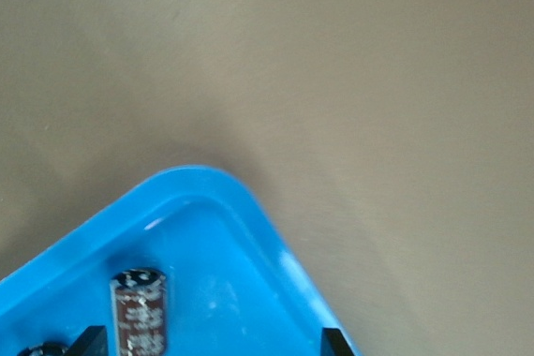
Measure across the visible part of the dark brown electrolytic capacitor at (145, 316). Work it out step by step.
Physical size ≈ 2.7 cm
Endpoints: (115, 317), (166, 316)
Size in pixels = √((166 − 115)² + (317 − 316)²) = 51 px
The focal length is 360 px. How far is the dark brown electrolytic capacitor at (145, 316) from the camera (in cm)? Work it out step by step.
Distance = focal length × physical size ÷ size in pixels = 360 × 2.7 ÷ 51 = 19.1 cm
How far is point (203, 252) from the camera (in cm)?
21.5
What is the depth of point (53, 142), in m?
0.198
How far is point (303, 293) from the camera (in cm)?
19.2
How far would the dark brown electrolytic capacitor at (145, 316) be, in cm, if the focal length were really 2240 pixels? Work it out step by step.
Distance = focal length × physical size ÷ size in pixels = 2240 × 2.7 ÷ 51 = 118.6 cm
